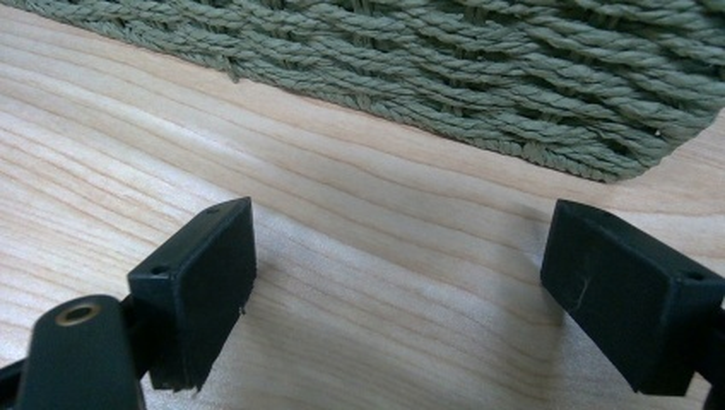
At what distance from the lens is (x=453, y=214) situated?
110 millimetres

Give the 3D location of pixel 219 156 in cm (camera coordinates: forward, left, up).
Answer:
(12.0, 4.6, 1.6)

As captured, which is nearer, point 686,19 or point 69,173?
point 686,19

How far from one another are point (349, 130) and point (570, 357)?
90mm

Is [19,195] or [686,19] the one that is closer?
[686,19]

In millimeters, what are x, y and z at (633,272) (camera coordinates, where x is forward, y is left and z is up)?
(65, -48, -12)

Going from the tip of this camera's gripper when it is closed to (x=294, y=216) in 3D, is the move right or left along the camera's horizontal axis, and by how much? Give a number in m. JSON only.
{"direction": "left", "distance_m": 0.029}

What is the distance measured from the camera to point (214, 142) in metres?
0.123

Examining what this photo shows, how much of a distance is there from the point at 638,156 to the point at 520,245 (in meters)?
0.039

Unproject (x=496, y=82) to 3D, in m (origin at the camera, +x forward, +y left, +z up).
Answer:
(0.096, -0.035, 0.032)

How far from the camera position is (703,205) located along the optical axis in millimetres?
111

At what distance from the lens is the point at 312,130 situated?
0.409 feet

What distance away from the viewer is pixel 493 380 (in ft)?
0.295

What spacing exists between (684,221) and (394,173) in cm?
8.7

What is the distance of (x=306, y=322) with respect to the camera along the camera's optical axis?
96 millimetres

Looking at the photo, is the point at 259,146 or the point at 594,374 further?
the point at 259,146

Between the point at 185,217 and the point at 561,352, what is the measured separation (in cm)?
10.9

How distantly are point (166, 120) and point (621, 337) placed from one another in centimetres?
14.0

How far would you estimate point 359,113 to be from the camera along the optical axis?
0.127m

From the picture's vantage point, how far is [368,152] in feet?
0.395

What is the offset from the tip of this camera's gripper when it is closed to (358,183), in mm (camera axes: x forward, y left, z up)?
(3, 10, 13)

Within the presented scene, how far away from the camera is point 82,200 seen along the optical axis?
113mm

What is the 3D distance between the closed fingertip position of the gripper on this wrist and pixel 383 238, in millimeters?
7

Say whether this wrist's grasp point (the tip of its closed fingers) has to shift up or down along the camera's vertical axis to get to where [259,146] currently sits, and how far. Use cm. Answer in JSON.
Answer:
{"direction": "up", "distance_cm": 2.6}

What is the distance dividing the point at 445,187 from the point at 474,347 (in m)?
0.047
